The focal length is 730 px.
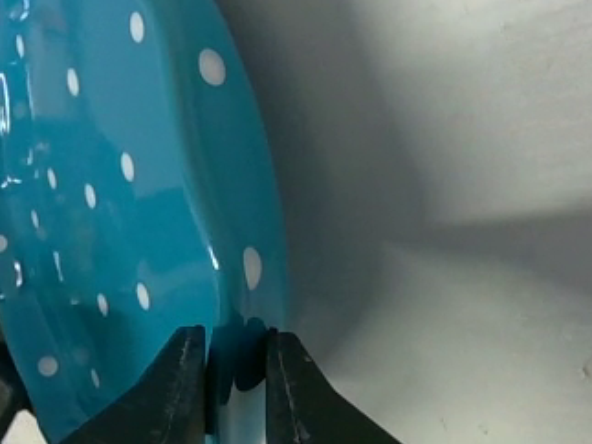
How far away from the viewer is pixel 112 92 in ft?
0.699

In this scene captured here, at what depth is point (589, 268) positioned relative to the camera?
0.132m

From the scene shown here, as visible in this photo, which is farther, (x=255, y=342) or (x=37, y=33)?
(x=37, y=33)

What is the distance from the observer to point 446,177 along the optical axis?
148 mm

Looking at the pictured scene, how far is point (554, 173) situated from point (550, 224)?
10 mm

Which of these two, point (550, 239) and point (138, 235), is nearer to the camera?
point (550, 239)

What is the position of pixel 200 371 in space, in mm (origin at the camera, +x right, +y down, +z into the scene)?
(-16, 24, 116)

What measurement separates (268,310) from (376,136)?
0.045 metres

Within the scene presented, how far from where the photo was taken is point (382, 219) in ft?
0.546

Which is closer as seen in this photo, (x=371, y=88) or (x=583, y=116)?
(x=583, y=116)

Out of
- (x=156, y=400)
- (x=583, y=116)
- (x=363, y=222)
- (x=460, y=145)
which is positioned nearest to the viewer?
(x=156, y=400)

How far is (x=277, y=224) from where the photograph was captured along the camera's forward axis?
14.7cm

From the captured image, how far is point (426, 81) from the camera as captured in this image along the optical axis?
142mm

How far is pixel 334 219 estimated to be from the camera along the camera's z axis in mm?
178

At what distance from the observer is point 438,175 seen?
0.149m

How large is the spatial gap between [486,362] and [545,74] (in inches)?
2.60

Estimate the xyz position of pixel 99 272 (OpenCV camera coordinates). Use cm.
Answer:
(-7.0, 1.8, 25.2)

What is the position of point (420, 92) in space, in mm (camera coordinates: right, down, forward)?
(24, -25, 144)

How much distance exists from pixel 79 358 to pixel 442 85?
0.191 m

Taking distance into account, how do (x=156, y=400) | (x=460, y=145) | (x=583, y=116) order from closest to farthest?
(x=156, y=400) < (x=583, y=116) < (x=460, y=145)

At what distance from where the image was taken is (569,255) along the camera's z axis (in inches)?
5.30

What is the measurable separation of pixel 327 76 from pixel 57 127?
0.124 meters
